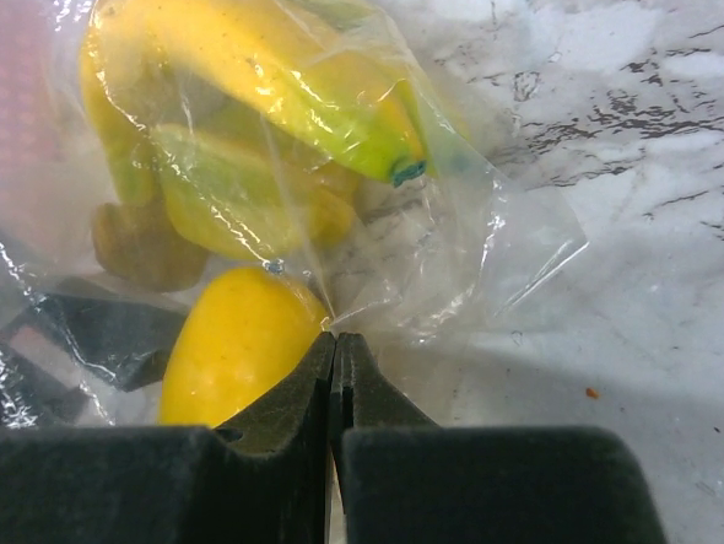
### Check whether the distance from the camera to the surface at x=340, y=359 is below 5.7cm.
No

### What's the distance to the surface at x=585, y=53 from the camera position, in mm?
Around 132mm

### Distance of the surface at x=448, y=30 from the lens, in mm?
Around 159mm

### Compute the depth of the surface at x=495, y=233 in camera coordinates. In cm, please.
Around 14.9cm

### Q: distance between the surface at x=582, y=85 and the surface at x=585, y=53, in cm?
Around 0.9cm

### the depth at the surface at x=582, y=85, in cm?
Around 13.3cm

